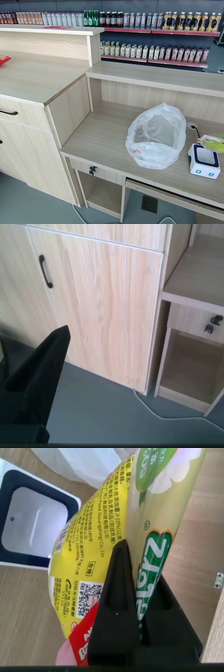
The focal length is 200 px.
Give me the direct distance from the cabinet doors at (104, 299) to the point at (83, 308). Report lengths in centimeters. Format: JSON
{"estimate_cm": 11.5}
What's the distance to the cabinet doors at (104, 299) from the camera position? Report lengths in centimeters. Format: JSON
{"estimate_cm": 70.5}
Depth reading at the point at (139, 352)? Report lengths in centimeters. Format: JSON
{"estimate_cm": 82.2}
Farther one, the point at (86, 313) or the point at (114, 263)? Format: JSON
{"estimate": "point at (86, 313)"}
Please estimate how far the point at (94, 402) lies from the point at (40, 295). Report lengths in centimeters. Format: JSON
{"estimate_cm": 60.1}
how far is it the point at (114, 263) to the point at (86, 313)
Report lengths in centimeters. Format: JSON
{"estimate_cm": 26.2}
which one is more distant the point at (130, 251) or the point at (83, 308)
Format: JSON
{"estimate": "point at (83, 308)"}
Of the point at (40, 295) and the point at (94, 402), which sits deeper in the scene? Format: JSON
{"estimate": "point at (94, 402)"}
